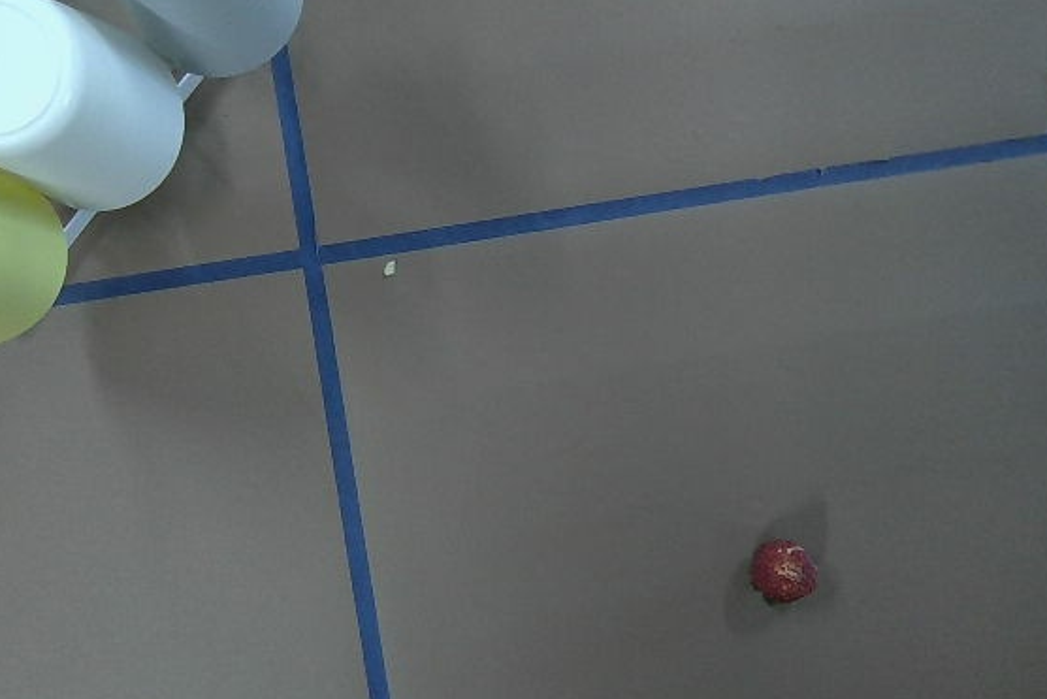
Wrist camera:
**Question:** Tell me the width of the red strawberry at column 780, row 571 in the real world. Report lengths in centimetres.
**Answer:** 3.0 centimetres, roughly.

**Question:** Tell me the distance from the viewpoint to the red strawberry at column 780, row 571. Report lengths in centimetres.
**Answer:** Looks like 41.4 centimetres.

